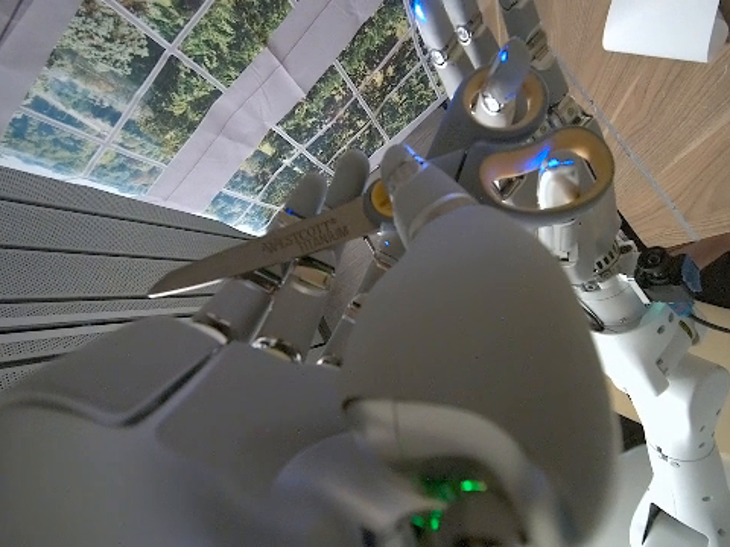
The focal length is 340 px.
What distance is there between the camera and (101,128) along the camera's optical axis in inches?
24.11

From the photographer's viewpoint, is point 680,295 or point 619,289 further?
point 619,289

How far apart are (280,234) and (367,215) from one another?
0.033 metres

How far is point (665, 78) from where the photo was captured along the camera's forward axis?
38.8 cm

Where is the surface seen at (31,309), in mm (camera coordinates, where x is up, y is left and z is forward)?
(-110, 1084, 1157)

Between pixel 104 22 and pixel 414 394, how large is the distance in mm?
692

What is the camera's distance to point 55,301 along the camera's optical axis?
1.219m

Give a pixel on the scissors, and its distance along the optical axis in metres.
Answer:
(342,228), 0.129 metres

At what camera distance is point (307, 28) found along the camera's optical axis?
2.265 ft

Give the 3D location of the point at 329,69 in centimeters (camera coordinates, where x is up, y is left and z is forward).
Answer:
(43.2, 7.9, 79.5)

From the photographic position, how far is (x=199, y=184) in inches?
32.68

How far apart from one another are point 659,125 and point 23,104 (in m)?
0.902

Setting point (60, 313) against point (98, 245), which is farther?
point (98, 245)

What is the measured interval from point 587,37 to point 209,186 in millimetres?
798

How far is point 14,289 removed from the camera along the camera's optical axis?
3.780ft

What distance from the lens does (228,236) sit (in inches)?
83.79

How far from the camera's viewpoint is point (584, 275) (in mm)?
260

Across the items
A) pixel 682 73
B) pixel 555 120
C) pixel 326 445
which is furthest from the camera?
pixel 682 73
